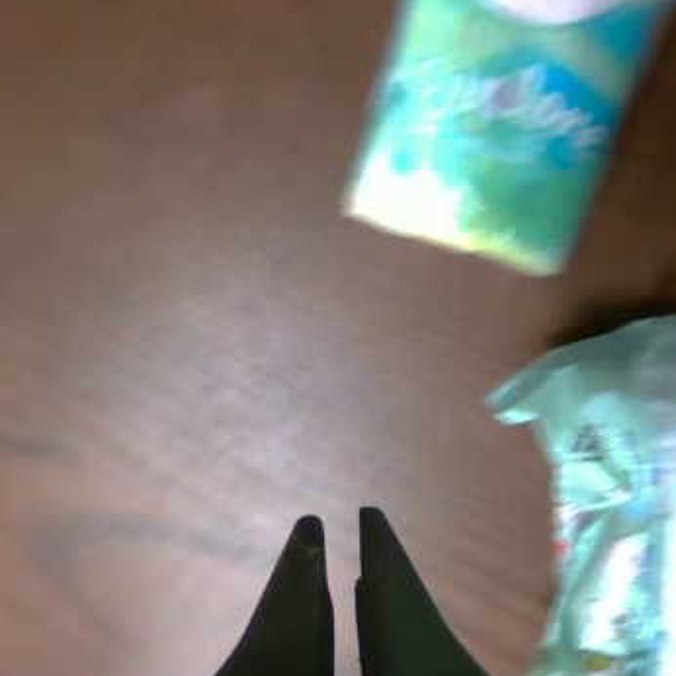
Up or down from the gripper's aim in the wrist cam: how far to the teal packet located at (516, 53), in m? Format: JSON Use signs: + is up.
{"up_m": 0.069}
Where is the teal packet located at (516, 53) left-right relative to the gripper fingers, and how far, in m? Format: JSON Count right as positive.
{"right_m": 0.041}
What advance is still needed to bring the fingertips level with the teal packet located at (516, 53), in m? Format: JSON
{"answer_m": 0.075}
